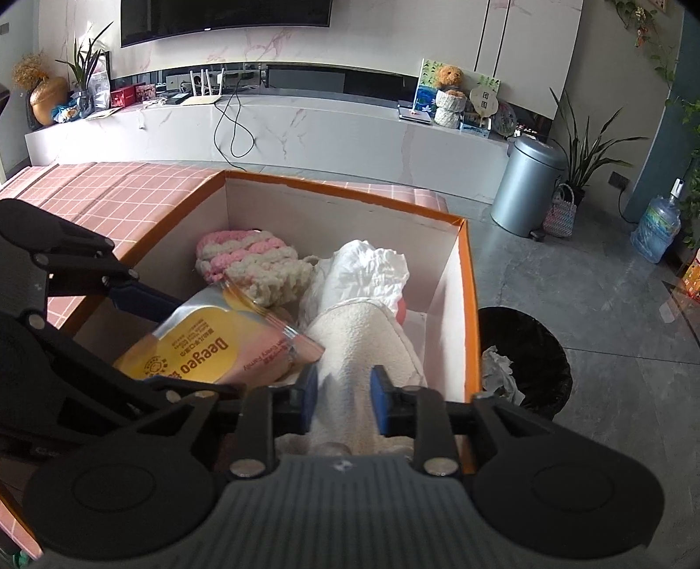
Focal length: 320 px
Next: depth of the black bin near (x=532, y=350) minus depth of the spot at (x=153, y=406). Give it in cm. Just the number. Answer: 48
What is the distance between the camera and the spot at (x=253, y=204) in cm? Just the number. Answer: 28
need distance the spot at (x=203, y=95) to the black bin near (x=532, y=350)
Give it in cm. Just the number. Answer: 176
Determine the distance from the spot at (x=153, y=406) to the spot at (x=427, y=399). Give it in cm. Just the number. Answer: 10
